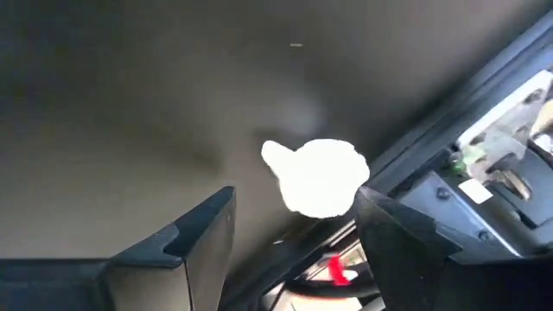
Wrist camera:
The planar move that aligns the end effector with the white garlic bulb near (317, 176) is 0.8 cm right and 0.3 cm up.
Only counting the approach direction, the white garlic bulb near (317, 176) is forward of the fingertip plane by 1.9 cm.
